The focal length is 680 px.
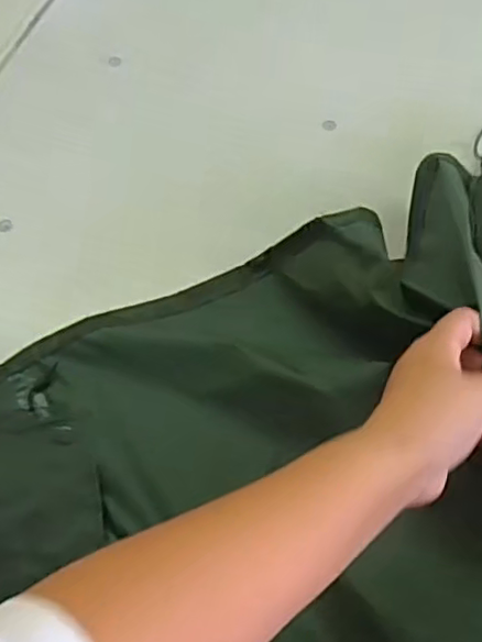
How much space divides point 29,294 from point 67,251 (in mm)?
54

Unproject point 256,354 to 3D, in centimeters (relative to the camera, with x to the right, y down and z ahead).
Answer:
(1.4, 2.9, 55.4)

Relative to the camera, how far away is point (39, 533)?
0.533 m

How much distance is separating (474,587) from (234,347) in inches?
10.14

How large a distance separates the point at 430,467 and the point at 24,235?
466 mm

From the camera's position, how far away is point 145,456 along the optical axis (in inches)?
21.29

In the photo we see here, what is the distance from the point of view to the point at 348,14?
29.62 inches

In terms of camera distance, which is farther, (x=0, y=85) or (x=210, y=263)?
(x=0, y=85)

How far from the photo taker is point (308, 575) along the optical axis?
1.050 feet

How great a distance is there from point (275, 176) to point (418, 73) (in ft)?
0.618

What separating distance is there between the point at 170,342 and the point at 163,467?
0.104 meters

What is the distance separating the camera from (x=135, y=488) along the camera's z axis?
537 millimetres

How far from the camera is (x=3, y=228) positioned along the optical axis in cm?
66.6

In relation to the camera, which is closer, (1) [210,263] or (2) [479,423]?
(2) [479,423]

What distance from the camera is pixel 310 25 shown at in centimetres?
75.4

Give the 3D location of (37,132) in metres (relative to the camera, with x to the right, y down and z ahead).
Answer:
(-0.201, -0.187, 0.703)

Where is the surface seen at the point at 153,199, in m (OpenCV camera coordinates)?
(-0.084, -0.118, 0.678)

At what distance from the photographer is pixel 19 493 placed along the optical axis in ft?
1.766

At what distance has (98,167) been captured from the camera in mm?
691

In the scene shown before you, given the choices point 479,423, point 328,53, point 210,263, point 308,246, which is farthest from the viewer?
point 328,53

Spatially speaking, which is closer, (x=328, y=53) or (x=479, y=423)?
(x=479, y=423)

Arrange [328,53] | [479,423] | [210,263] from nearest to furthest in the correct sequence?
1. [479,423]
2. [210,263]
3. [328,53]

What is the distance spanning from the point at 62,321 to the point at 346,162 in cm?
30.8
